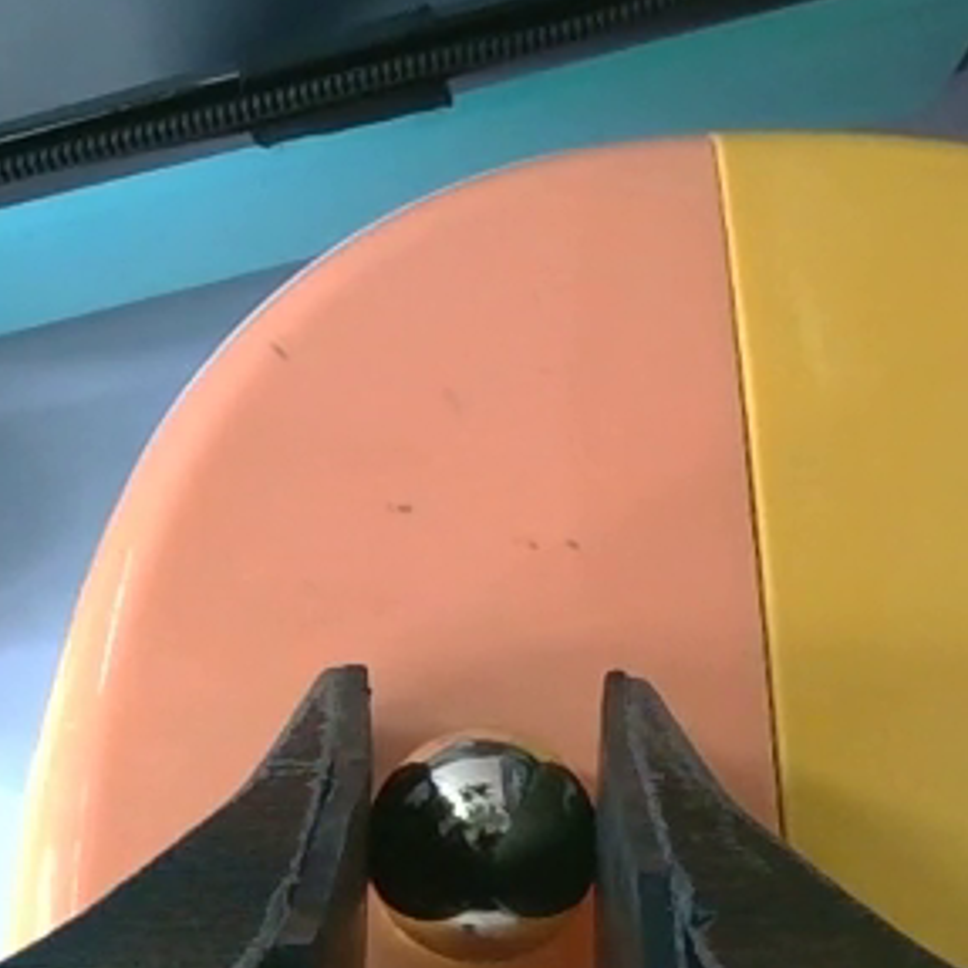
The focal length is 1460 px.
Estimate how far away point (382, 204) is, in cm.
27.6
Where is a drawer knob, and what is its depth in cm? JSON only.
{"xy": [477, 841], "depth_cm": 12.4}
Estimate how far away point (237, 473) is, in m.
0.16
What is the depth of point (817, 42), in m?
0.25
